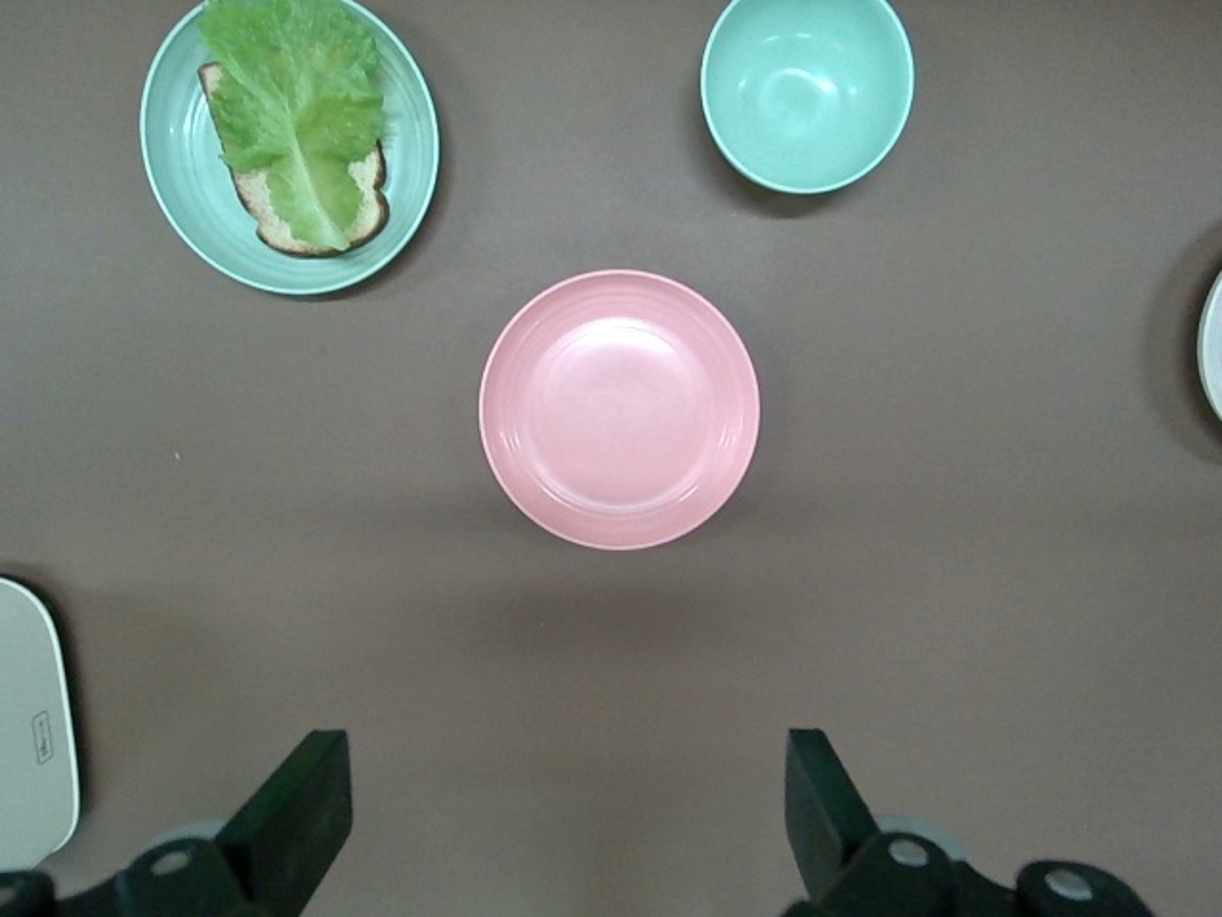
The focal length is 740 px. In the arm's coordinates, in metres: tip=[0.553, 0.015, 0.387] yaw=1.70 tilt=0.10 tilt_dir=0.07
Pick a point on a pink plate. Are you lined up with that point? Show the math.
Pink plate: pixel (617, 392)
Spot straight below the gripper: (605, 455)
Error right in the image ≈ 0.009 m
Error up in the image ≈ 0.045 m
Image right, in the arm's axes = (cos(yaw), sin(yaw)) = (cos(1.70), sin(1.70)) = (-0.129, 0.992)
Image up, in the arm's axes = (-sin(yaw), cos(yaw)) = (-0.992, -0.129)
Move = error right · image right + error up · image up = 0.009 · (-0.129, 0.992) + 0.045 · (-0.992, -0.129) = (-0.046, 0.003) m
Goal = tip + move = (0.553, 0.015) + (-0.046, 0.003) = (0.507, 0.018) m
Distance to move = √((-0.046)² + 0.003²) = 0.046 m
Lined up (within 0.02 m)? 0.046 ≥ 0.02, so no
